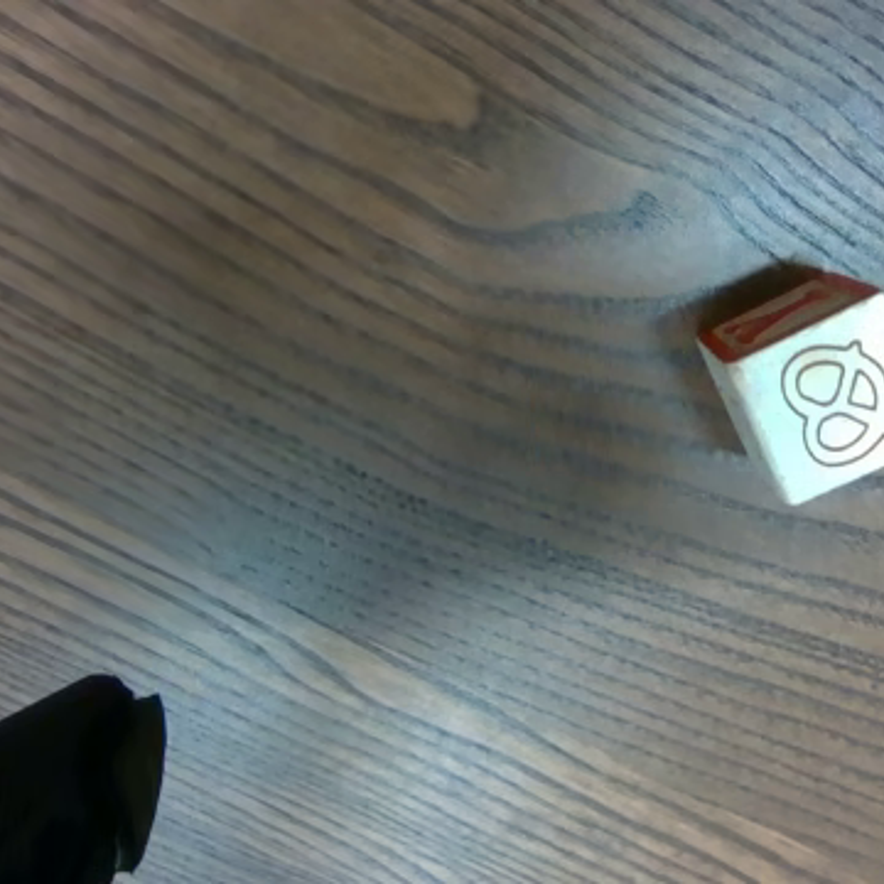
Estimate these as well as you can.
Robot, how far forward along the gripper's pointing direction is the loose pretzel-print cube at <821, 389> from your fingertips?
6.0 centimeters
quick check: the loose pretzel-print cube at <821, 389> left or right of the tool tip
right
